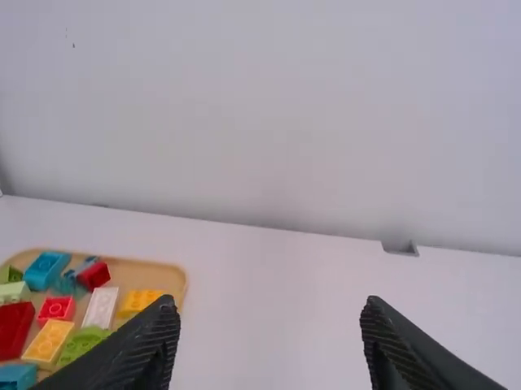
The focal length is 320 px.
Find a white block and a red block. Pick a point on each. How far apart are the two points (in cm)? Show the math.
White block: at (100, 308), depth ≈ 41.0 cm
Red block: at (55, 308), depth ≈ 39.8 cm
Difference across the image ≈ 5.1 cm
Depth difference = 41.0 - 39.8 = 1.2 cm
Distance = √(difference across the image² + depth difference²) = √(5.1² + 1.2²) = 5.2 cm
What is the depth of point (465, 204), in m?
0.579
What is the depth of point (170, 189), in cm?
59.0
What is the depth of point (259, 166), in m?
0.555
